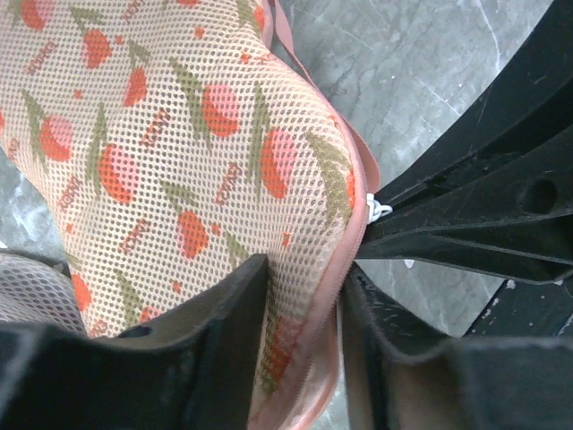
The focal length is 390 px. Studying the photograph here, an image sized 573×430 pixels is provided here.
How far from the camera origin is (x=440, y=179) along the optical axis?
112 millimetres

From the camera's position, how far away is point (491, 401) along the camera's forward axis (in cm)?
3.0

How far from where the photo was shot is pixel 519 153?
0.306ft

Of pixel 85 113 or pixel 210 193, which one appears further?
pixel 85 113

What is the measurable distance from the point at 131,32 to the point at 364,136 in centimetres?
16.4

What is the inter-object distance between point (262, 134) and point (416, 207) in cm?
7.3

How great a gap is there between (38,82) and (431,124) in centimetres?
25.9

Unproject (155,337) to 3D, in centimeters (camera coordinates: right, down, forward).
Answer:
(-2.4, 2.3, 7.4)

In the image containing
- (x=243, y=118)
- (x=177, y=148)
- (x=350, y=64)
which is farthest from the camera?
(x=350, y=64)

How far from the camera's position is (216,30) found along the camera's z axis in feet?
0.606

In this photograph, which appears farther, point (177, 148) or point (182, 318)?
point (177, 148)

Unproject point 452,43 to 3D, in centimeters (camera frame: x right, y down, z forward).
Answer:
(13.2, -13.6, 29.5)

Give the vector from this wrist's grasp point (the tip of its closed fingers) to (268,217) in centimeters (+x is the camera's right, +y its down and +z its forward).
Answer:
(-1.3, -1.7, 0.3)

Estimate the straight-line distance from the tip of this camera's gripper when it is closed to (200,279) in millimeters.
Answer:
57

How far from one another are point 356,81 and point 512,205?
0.220 m

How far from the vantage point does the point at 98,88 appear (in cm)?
21.3

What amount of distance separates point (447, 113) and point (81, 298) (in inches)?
10.84

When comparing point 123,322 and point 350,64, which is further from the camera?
point 350,64

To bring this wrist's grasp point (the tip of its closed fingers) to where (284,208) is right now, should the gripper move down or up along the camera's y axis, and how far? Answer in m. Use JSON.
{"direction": "up", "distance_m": 0.021}

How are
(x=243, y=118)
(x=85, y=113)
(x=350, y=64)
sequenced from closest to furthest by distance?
(x=243, y=118), (x=85, y=113), (x=350, y=64)

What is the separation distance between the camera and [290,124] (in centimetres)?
14.9

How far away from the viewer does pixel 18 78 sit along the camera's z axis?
230mm

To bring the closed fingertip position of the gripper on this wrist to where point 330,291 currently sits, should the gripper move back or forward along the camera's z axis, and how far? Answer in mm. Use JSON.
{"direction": "back", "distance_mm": 29}

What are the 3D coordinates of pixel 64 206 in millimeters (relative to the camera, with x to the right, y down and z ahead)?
(-117, -5, 215)

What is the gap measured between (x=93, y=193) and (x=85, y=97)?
5.4cm

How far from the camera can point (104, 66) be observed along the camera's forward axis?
21.4cm

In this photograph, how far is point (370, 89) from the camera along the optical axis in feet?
0.944
